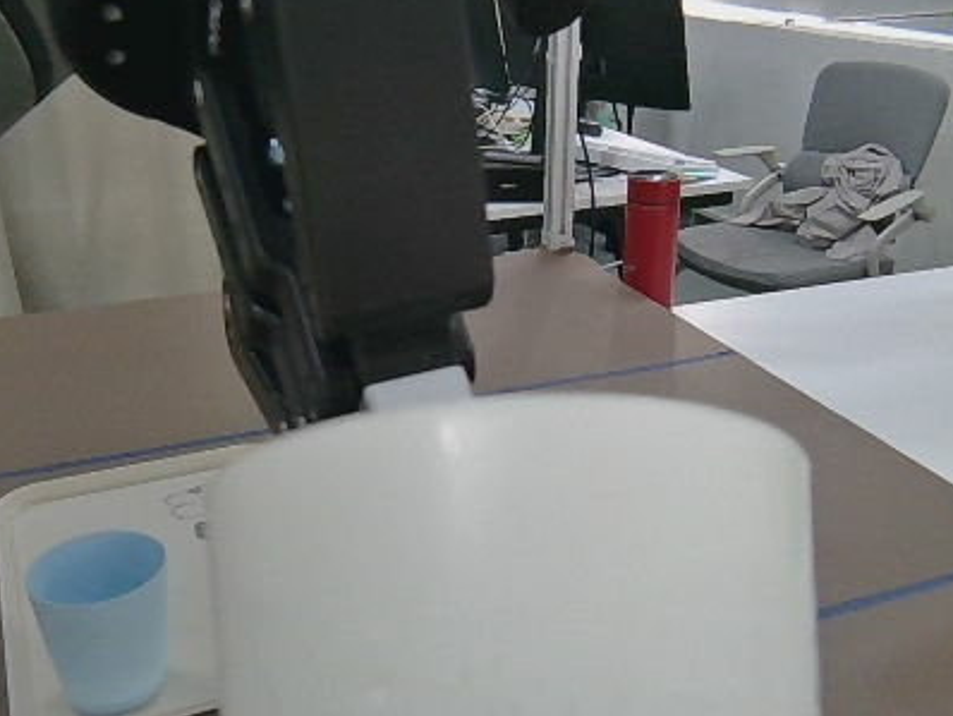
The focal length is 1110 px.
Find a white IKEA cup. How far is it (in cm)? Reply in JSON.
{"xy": [518, 676], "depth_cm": 14.5}
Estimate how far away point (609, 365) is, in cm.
110.0
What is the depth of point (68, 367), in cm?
109.5
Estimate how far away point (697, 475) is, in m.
0.155
